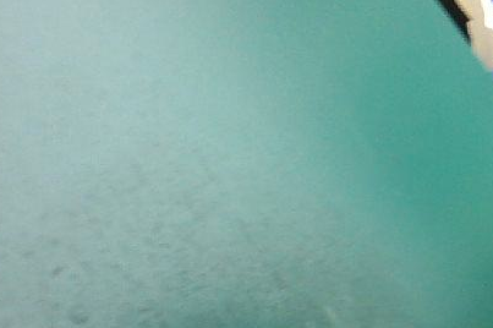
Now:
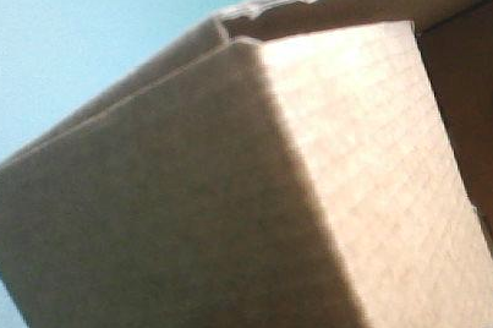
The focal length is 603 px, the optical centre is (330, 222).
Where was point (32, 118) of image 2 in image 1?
[114, 10]
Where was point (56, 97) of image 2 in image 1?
out of view
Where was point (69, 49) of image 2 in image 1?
out of view
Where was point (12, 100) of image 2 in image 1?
out of view
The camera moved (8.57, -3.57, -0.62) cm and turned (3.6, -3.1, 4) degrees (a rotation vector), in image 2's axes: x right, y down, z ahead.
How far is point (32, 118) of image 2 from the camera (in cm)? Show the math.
Same point in image 1: (114, 10)
Lens distortion: small
Without the rotation = (114, 10) rotated by (-3.6, 3.1, -4) degrees = (141, 69)
Parallax in x = 141 - 32 = 109 px
Pixels from centre = 141 - 330 = -189 px
Depth = (focal length * move right - pixels from centre * move ahead) / parallax = (603 * 8.57 - (-189) * (-0.62)) / 109 = (5167.71 - 117.18) / 109 = 5050.53 / 109 = 46.3 cm
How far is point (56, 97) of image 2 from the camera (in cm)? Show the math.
Same point in image 1: out of view, so can't triangulate
Depth by eye ≈ 49.2 cm
